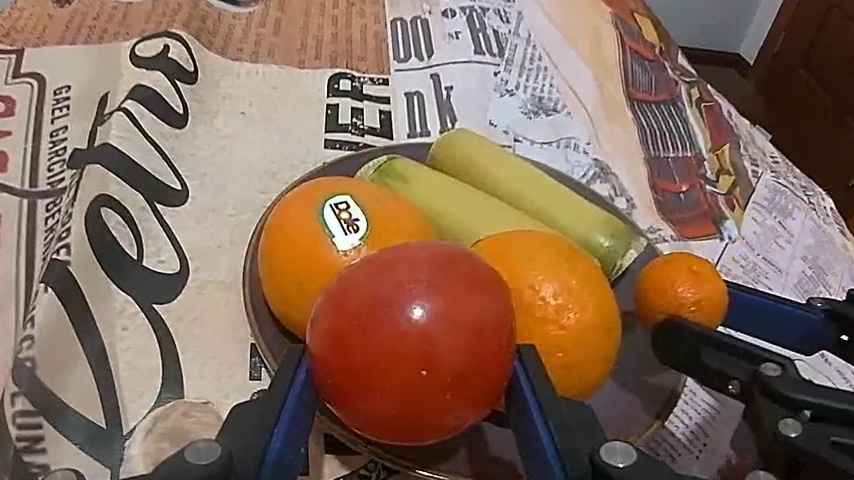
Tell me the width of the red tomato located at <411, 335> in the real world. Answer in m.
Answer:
~0.045 m
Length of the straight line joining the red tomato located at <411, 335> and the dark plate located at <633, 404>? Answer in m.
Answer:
~0.121 m
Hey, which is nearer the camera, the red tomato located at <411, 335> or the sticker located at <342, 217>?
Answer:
the red tomato
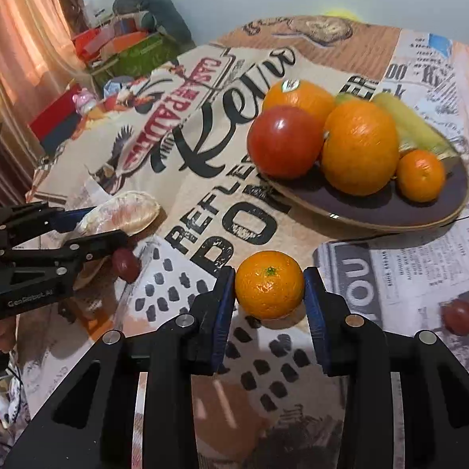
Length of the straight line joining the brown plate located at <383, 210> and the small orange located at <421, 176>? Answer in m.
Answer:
~0.035 m
